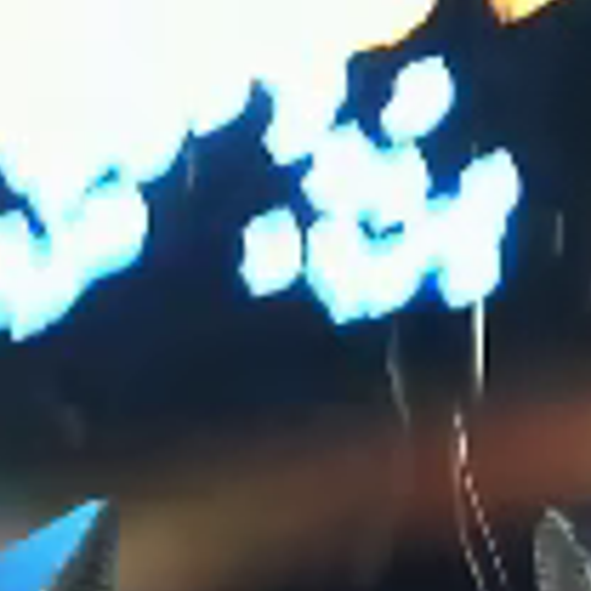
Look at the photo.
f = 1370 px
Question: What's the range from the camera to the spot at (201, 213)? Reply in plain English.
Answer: It's roughly 36.1 cm from the lens.

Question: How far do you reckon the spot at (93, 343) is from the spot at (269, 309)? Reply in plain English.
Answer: My estimate is 4.9 cm.

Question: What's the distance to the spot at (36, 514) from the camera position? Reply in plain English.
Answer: Estimated at 38.4 cm.

